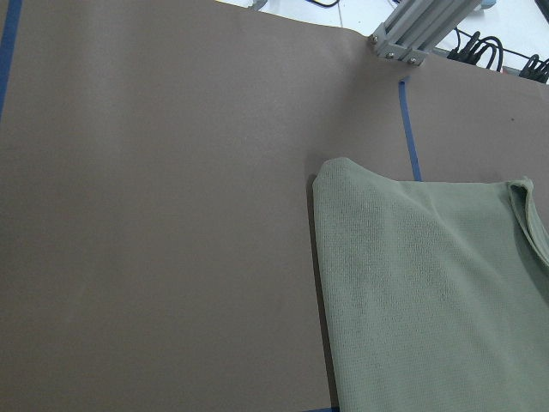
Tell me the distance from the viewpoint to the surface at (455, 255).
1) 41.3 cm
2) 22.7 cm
1

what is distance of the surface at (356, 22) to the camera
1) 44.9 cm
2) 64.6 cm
2

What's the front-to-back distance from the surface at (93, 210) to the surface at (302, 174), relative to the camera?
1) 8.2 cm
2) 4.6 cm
1

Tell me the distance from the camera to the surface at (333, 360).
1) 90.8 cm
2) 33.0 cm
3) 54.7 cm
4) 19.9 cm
2

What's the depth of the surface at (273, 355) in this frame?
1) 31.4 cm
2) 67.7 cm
1

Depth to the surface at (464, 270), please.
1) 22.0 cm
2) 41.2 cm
2

